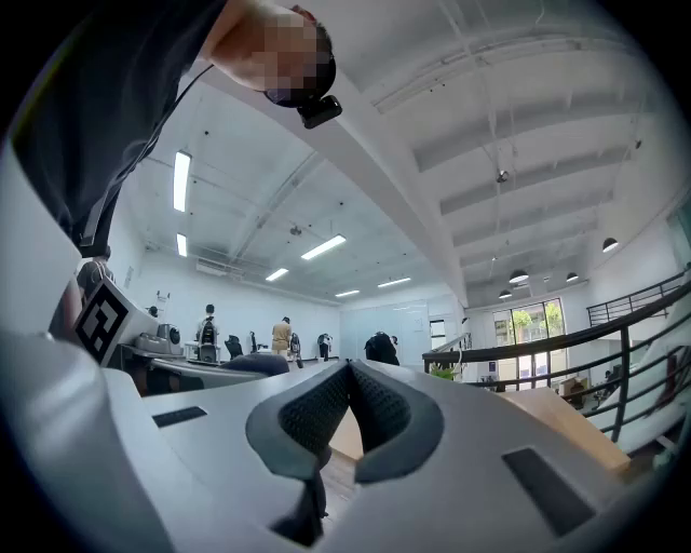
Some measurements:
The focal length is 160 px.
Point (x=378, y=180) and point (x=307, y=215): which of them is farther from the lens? point (x=307, y=215)
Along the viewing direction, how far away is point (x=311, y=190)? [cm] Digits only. 273.3
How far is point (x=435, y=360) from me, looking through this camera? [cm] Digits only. 105.4
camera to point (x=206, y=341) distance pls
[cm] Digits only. 241.2
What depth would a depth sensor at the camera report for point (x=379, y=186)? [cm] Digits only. 106.6
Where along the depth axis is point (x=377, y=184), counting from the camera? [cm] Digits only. 105.2
